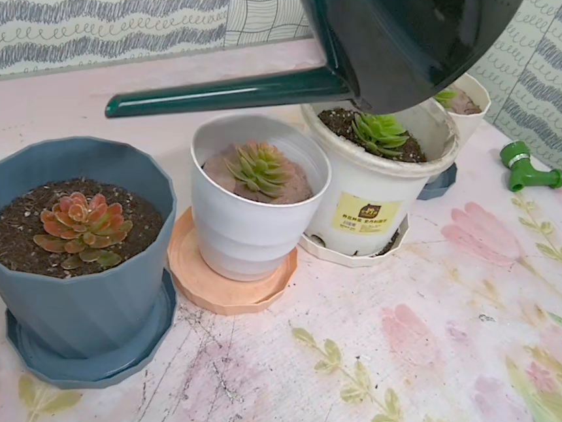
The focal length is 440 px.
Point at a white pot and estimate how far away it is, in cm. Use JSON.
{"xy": [250, 233], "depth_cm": 37.4}
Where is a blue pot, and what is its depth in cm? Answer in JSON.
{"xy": [85, 315], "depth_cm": 29.7}
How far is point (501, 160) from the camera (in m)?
0.712
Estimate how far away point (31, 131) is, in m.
0.535
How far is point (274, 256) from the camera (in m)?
0.409
